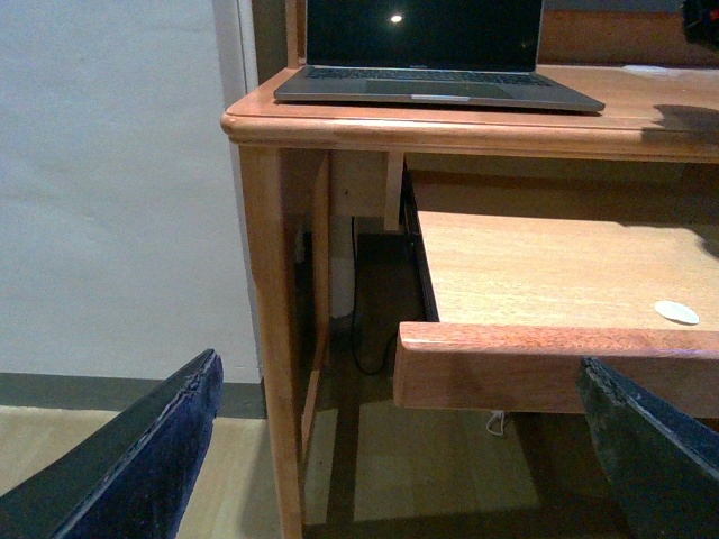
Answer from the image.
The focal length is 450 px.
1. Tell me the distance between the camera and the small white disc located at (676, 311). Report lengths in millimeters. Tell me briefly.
Roughly 282 millimeters.
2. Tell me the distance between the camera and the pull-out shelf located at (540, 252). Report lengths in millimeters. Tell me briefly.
Roughly 345 millimeters.
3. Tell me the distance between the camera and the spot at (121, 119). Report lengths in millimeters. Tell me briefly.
Roughly 649 millimeters.
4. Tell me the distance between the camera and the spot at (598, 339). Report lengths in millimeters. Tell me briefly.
Roughly 227 millimeters.
